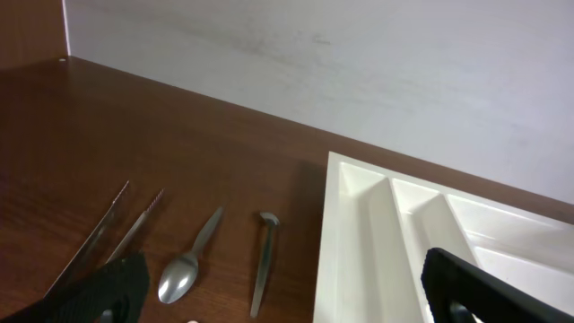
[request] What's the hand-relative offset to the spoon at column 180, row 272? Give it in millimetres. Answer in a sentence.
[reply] The fingertips need to go 94mm to the left, 127mm down and 116mm forward.
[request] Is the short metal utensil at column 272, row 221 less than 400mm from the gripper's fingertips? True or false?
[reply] True
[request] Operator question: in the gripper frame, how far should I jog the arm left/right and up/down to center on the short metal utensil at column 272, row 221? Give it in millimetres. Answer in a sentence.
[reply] To line the gripper up with the short metal utensil at column 272, row 221 in its own frame, it should move 19mm to the left and 147mm down.
